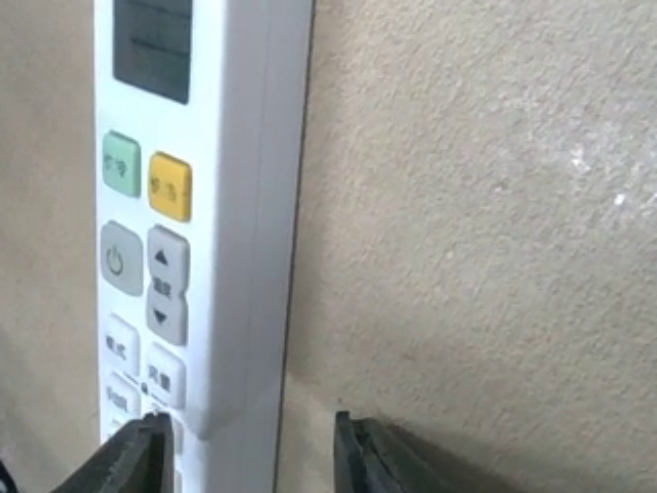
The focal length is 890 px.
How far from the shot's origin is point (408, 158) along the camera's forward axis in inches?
5.26

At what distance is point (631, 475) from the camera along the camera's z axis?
11.9 cm

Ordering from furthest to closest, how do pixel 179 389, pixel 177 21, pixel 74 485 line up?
pixel 179 389 > pixel 177 21 > pixel 74 485

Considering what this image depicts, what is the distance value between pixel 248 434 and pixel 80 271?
74mm

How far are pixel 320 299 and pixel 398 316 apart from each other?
1.8 centimetres

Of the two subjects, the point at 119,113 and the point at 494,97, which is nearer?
the point at 494,97

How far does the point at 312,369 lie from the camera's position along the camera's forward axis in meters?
0.160

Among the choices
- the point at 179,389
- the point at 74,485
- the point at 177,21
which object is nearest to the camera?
the point at 74,485

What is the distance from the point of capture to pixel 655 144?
107 millimetres

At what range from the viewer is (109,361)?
17.2 centimetres

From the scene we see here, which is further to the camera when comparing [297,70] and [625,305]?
[297,70]

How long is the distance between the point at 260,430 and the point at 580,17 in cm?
9.3

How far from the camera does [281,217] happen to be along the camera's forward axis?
151 millimetres

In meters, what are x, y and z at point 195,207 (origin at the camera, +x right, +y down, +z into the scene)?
(-0.022, -0.006, 0.141)

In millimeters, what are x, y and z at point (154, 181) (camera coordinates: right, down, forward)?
(-29, -11, 145)

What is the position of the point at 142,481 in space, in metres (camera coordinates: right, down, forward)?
(-0.026, 0.032, 0.119)

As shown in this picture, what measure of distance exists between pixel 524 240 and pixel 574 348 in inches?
0.62

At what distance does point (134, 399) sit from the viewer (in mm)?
166

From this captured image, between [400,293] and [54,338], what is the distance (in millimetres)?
125

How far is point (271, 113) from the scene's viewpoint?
0.141 m

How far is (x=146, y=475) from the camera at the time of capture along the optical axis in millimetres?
122

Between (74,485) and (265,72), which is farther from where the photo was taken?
(265,72)
